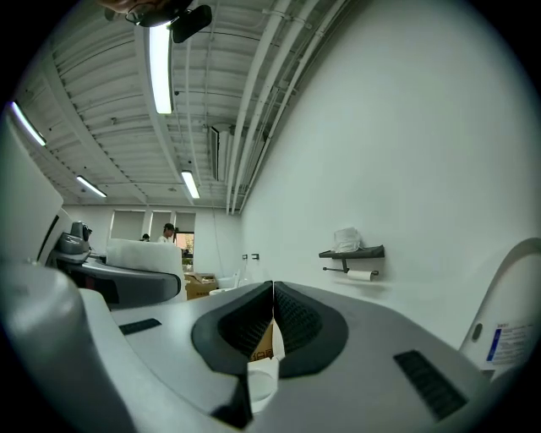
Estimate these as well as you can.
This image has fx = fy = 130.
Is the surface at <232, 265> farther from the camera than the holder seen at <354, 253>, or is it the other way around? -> the surface at <232, 265>
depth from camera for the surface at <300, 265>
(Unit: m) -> 0.97 metres
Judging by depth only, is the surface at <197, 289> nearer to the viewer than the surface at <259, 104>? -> nope
